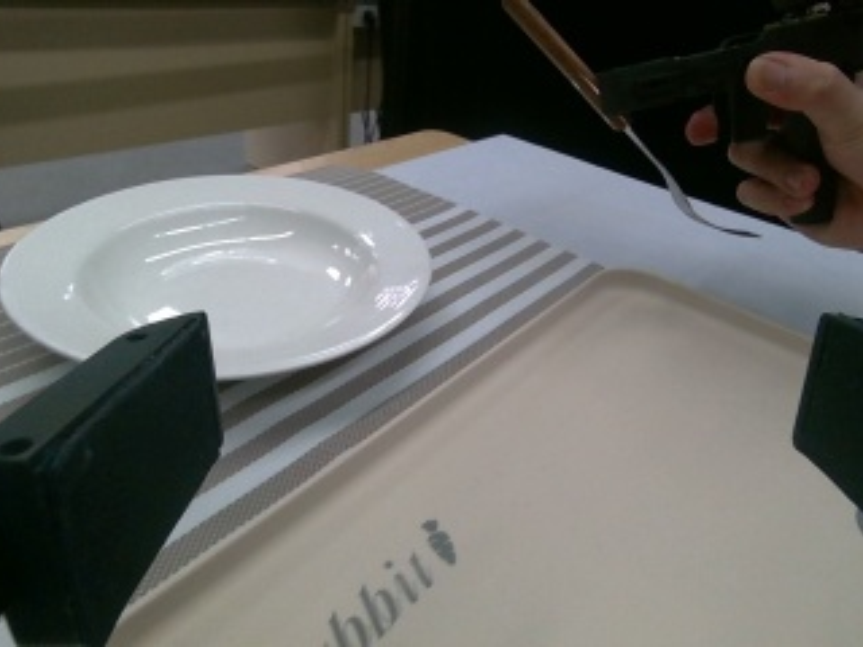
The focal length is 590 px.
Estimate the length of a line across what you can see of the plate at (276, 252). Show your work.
Real span ≈ 20.1 cm
Edge pixels: (1, 277), (427, 277)
Apparent span = 427 - 1 = 426 px
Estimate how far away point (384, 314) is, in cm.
28.5
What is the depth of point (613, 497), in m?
0.246
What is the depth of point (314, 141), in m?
2.078
